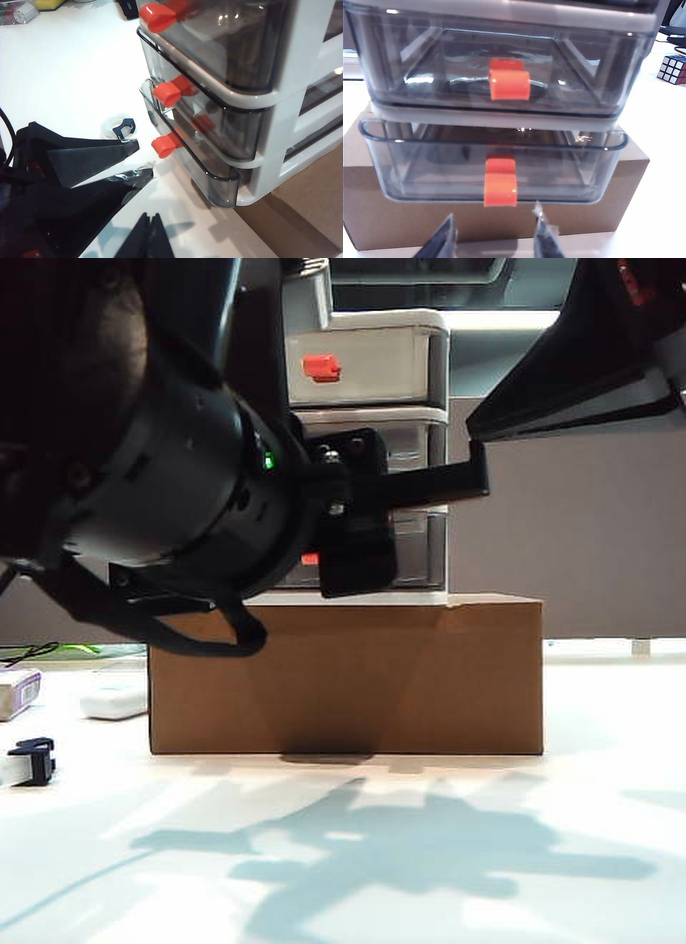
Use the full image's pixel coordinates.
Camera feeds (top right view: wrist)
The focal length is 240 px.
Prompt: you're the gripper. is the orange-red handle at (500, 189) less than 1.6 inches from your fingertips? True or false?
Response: True

